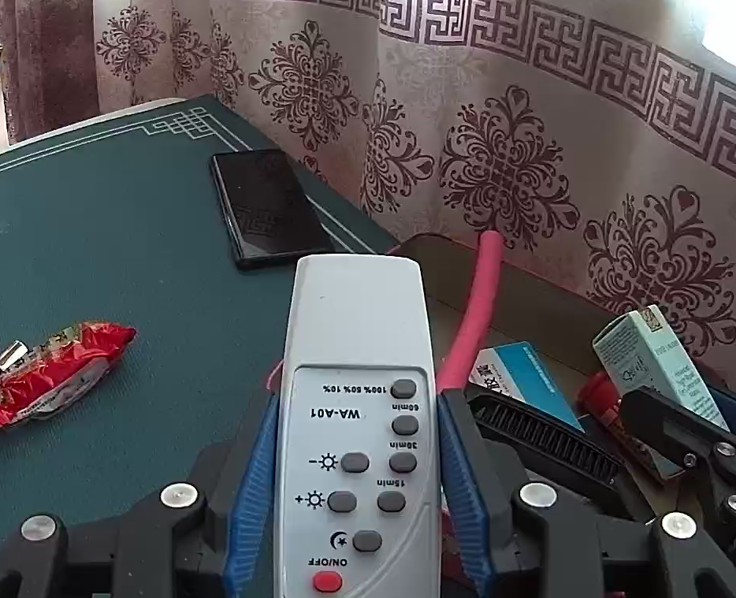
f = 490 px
### Tell me how far into the scene point (315, 490) sits, measured from the camera.
(A) 381 mm
(B) 247 mm
(C) 104 mm
(D) 160 mm
(C)

### How far away does point (699, 258) sit from the point where this was shot?
(A) 237 mm
(B) 335 mm
(A)

### depth of point (369, 216)
(A) 237 mm
(B) 425 mm
(C) 765 mm
(B)

### Say the depth of point (141, 371).
(A) 580 mm
(B) 183 mm
(C) 269 mm
(D) 395 mm
(C)

### need distance point (315, 490) to point (369, 216)
(A) 579 mm
(B) 343 mm
(B)

